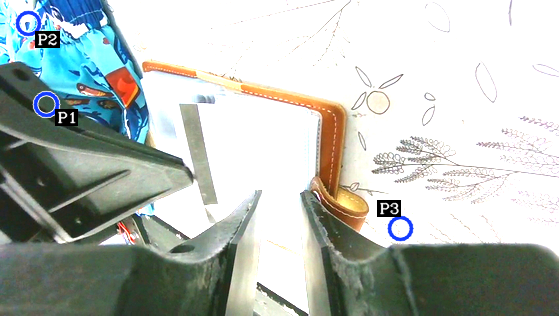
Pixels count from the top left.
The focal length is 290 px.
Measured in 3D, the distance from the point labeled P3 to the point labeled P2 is 36.9 centimetres.
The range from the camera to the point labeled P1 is 16.1 centimetres.
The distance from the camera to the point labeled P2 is 27.2 centimetres.
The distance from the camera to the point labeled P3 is 12.9 centimetres.
